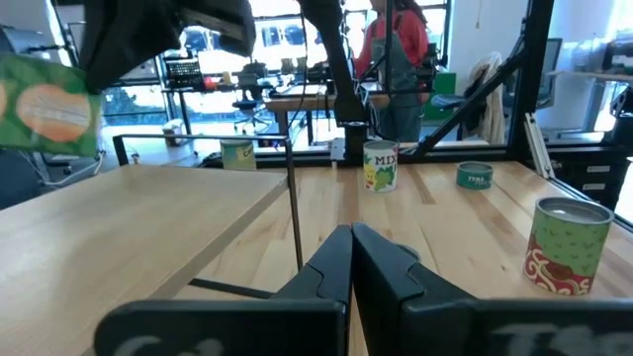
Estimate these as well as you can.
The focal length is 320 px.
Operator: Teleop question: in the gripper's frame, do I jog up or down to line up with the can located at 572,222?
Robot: down
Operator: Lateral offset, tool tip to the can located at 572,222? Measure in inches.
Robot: 9.1 in right
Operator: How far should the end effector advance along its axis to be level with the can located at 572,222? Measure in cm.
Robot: 17.7 cm
